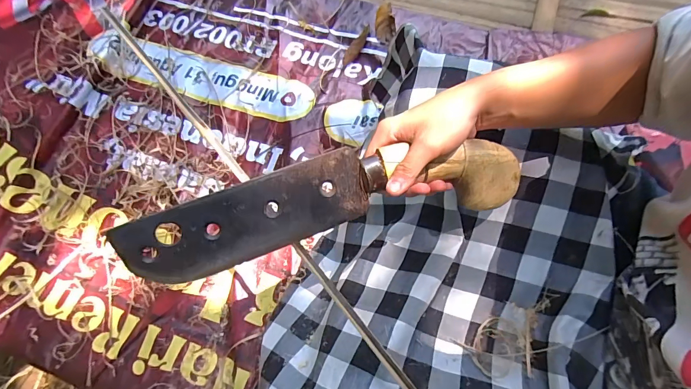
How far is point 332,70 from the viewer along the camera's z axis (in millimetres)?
725

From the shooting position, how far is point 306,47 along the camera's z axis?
2.470 ft

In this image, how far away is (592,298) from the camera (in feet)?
1.166

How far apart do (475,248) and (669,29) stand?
0.264 metres

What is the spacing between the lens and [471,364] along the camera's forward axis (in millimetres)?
370

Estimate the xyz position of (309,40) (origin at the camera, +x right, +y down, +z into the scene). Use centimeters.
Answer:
(-7.7, -32.8, 75.7)

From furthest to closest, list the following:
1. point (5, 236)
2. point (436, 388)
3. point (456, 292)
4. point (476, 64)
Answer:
point (5, 236)
point (476, 64)
point (456, 292)
point (436, 388)

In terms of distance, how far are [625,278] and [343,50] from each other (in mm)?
611

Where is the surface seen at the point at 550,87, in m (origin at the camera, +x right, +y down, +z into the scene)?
(0.190, -0.099, 0.328)

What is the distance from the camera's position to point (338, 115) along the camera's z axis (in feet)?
2.208

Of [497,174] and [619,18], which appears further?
[619,18]

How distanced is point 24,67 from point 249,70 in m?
0.486

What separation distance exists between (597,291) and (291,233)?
1.029ft

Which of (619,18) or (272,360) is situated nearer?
(272,360)

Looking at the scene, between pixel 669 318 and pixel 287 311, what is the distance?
0.383m

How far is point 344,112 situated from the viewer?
2.225 feet

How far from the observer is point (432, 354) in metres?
0.375

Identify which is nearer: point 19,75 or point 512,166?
point 512,166

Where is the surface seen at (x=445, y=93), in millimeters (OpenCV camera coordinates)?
(94, -95, 335)

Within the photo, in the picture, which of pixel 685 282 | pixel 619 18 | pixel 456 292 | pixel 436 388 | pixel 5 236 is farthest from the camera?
pixel 619 18

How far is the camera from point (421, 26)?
0.734m

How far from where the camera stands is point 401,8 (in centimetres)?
76.3

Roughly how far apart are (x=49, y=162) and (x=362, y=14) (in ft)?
2.245
